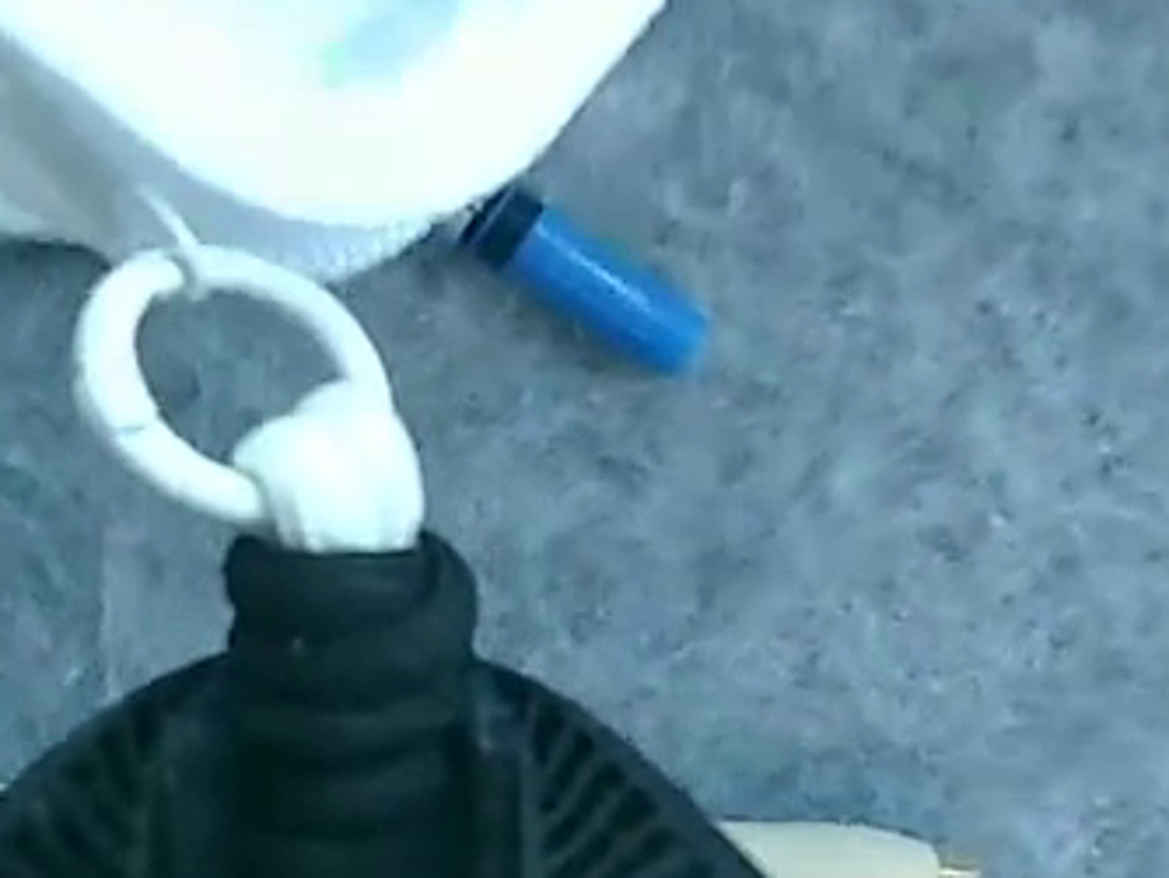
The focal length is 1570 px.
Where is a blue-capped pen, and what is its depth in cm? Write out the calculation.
Pixel: (586, 278)
Edge pixels: (564, 321), (612, 248)
Apparent size = √((612 - 564)² + (321 - 248)²) = 87 px
True size ≈ 1.1 cm
Depth = focal length × true size / apparent size = 1570 × 1.1 / 87 = 19.9 cm
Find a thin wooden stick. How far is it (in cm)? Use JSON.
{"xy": [824, 872], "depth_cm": 19.2}
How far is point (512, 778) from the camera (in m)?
0.11
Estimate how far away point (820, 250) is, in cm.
20.0
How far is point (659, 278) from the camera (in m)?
0.20
